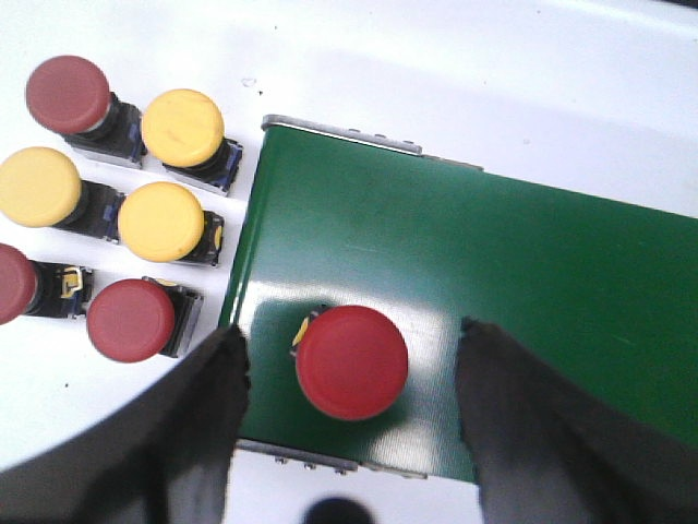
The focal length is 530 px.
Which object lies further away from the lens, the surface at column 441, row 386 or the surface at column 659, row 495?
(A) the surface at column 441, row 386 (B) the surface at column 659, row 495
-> (A)
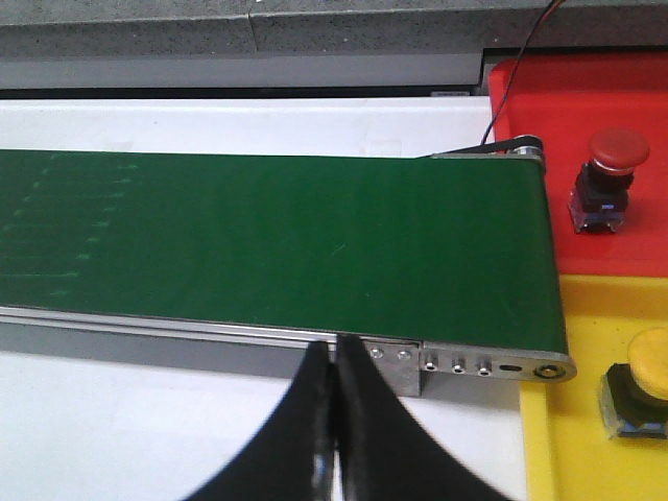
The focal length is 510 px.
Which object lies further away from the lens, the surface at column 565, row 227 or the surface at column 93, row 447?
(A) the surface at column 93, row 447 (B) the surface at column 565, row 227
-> (B)
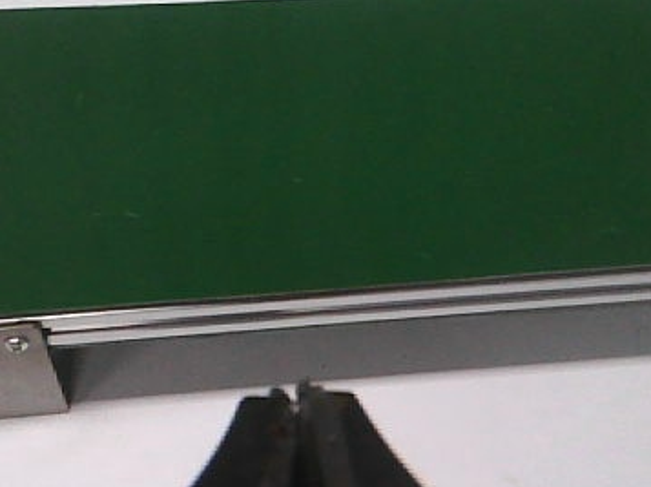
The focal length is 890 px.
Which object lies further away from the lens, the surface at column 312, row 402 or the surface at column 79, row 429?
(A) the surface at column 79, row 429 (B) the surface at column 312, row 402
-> (A)
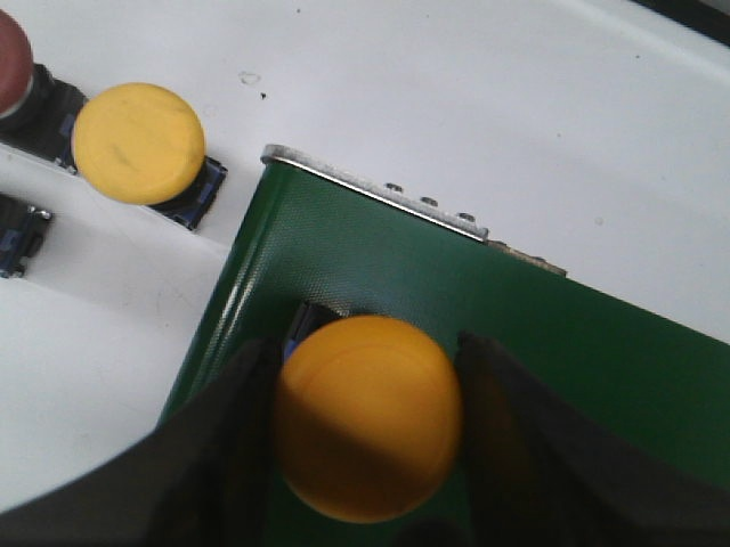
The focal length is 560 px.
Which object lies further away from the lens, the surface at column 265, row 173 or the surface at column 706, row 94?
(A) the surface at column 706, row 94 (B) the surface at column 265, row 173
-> (A)
